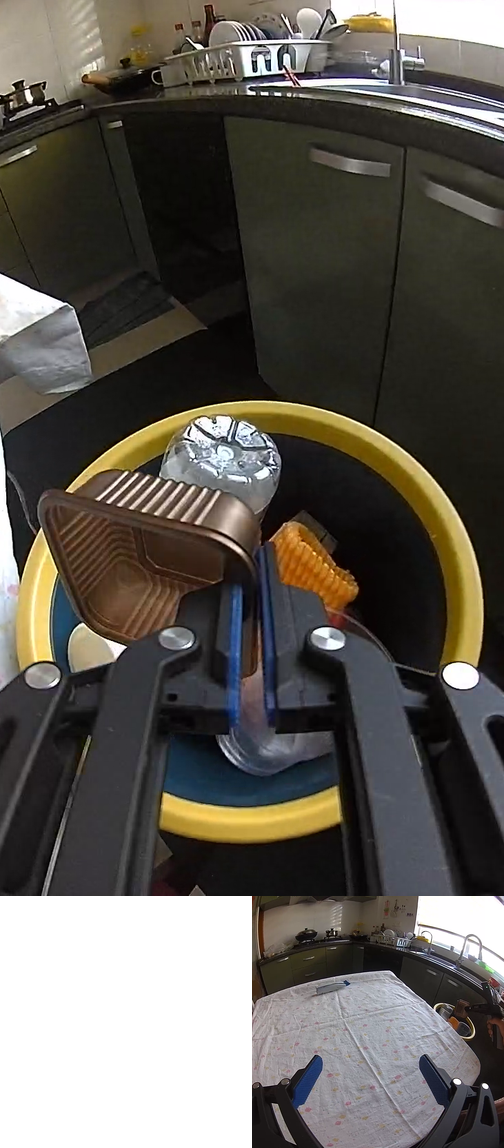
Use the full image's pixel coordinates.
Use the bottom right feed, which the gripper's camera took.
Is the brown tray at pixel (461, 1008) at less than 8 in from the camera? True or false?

false

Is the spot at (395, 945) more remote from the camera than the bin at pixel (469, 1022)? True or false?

true

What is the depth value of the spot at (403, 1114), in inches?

5.7

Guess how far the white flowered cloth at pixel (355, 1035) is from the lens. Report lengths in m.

0.256

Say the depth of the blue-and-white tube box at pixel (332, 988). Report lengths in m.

0.377

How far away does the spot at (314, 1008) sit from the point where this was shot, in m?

0.309

